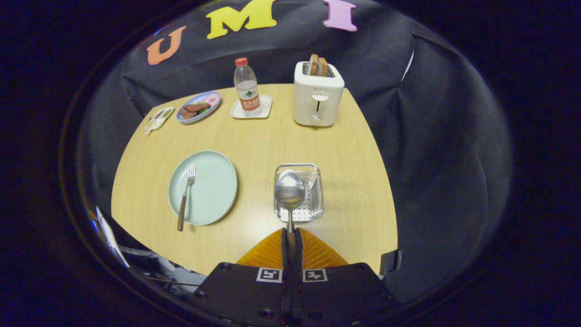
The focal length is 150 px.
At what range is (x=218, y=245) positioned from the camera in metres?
0.246

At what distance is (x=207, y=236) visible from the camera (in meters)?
0.253

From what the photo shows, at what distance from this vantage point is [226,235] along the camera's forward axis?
0.261 metres

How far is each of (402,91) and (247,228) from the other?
3.146 ft

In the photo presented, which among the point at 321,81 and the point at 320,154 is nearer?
the point at 321,81

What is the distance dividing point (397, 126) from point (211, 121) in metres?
0.910

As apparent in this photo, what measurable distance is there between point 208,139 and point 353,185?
452 mm

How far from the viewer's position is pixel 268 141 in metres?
0.402

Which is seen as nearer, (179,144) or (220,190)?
(220,190)

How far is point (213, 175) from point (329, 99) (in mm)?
363

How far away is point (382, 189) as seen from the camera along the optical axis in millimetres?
334

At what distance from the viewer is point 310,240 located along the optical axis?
11.1 centimetres

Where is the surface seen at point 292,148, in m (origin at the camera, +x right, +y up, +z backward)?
(-0.007, 0.056, -0.391)

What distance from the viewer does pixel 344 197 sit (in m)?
0.322

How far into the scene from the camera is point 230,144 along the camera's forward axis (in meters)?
0.392

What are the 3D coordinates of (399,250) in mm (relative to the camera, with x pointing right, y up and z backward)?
(257, -236, -226)

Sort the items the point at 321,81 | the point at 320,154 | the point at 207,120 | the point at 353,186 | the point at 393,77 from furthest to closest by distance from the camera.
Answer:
the point at 393,77 > the point at 207,120 > the point at 320,154 > the point at 353,186 > the point at 321,81

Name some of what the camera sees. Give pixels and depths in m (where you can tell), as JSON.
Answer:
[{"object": "wire cutlery holder", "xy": [313, 190]}, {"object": "spoon", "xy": [289, 191]}, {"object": "fork", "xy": [186, 195], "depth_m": 0.281}, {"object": "pale green plate", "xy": [218, 190], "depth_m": 0.312}, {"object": "worktop", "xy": [254, 141], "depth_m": 0.401}]
